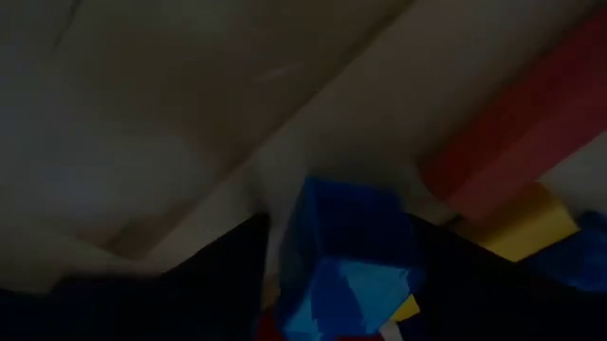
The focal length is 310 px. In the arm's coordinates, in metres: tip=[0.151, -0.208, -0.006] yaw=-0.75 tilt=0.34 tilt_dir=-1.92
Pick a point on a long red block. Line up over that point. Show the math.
Long red block: at (518, 142)
Going straight down, the gripper lands at: (334, 226)
Error right in the image ≈ 0.043 m
Error up in the image ≈ 0.040 m
Image right, in the arm's axes = (cos(yaw), sin(yaw)) = (cos(-0.75), sin(-0.75)) = (0.732, -0.682)
Image up, in the arm's axes = (-sin(yaw), cos(yaw)) = (0.682, 0.732)
Move = error right · image right + error up · image up = 0.043 · (0.732, -0.682) + 0.040 · (0.682, 0.732) = (0.059, 0.000) m
Goal = tip + move = (0.151, -0.208) + (0.059, 0.000) = (0.210, -0.208) m
Distance to move = √(0.059² + 0.000²) = 0.059 m
Lined up before moving (within 0.02 m)? 0.059 ≥ 0.02, so no
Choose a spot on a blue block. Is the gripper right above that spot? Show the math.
Blue block: at (351, 236)
Going straight down, the gripper lands at: (334, 226)
Error right in the image ≈ -0.001 m
Error up in the image ≈ 0.020 m, ignoring height (the point only appears below the landing spot because of the viewpoint)
Image right, in the arm's axes = (cos(yaw), sin(yaw)) = (cos(-0.75), sin(-0.75)) = (0.732, -0.682)
Image up, in the arm's axes = (-sin(yaw), cos(yaw)) = (0.682, 0.732)
Move = error right · image right + error up · image up = -0.001 · (0.732, -0.682) + 0.020 · (0.682, 0.732) = (0.013, 0.015) m
Goal = tip + move = (0.151, -0.208) + (0.013, 0.015) = (0.164, -0.193) m
Distance to move = √(0.013² + 0.015²) = 0.01985 m
Lined up (within 0.02 m)? 0.01985 < 0.02, so yes
